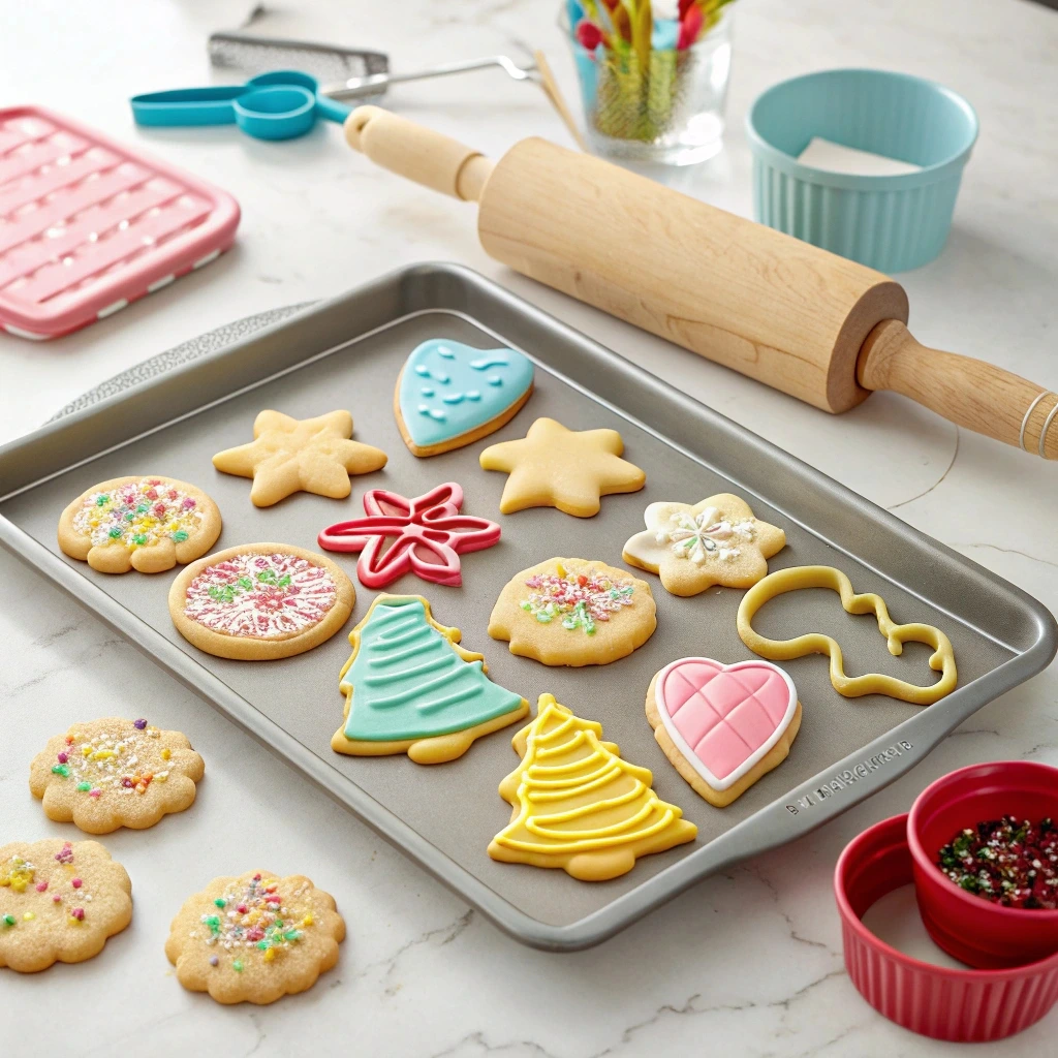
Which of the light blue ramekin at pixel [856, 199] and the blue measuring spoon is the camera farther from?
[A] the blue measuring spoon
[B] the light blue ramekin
[A]
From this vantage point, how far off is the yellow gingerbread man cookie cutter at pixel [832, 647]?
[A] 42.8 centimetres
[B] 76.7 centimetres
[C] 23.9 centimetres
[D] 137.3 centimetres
[B]
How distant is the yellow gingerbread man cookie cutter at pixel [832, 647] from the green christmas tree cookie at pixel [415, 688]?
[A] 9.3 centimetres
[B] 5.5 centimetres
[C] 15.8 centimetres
[C]
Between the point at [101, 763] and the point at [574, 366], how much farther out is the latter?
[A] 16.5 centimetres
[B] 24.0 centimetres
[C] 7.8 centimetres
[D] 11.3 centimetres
[A]
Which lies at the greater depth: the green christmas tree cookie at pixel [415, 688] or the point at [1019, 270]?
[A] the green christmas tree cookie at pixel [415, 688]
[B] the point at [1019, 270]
[B]
